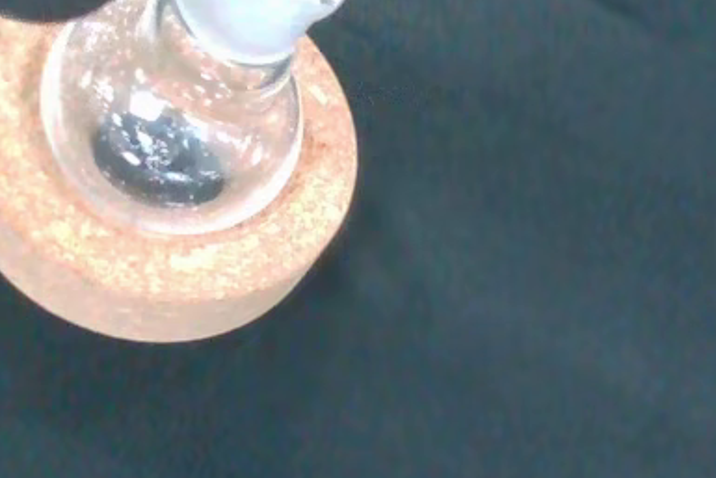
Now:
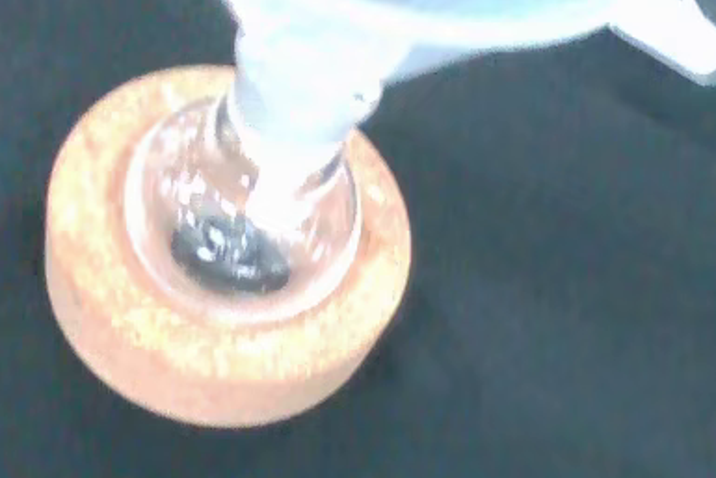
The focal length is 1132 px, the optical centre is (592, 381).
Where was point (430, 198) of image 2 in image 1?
[374, 95]
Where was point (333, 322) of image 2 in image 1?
[275, 234]
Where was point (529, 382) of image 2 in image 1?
[482, 293]
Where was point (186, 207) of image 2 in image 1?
[111, 106]
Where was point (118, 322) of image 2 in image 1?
[38, 235]
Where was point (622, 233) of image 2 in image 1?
[578, 134]
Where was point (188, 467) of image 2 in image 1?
[123, 387]
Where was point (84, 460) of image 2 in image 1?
[10, 380]
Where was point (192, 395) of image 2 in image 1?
[124, 311]
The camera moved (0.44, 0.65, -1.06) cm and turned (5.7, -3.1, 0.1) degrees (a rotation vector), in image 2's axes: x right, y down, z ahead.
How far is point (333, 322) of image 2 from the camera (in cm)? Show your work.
Same point in image 1: (275, 234)
Lens distortion: small
Corrected for the turn = (275, 234) rotated by (-5.7, 3.1, -0.1) degrees = (342, 349)
Shift in y = 349 − 322 = 27 px
Pixels from centre = 349 − 381 = -32 px
Depth = (focal length × move down − pixels from centre × move ahead) / shift = (1132 × 0.65 − (-32) × (-1.06)) / 27 = (735.8 − 33.92) / 27 = 701.88 / 27 = 26.0 cm
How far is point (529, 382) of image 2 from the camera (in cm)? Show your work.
Same point in image 1: (482, 293)
Lens distortion: small
Corrected for the turn = (482, 293) rotated by (-5.7, 3.1, -0.1) degrees = (544, 406)
Shift in y = 406 − 382 = 24 px
Pixels from centre = 406 − 381 = 25 px
Depth = (focal length × move down − pixels from centre × move ahead) / shift = (1132 × 0.65 − 25 × (-1.06)) / 24 = (735.8 − (-26.5)) / 24 = 762.3 / 24 = 31.8 cm
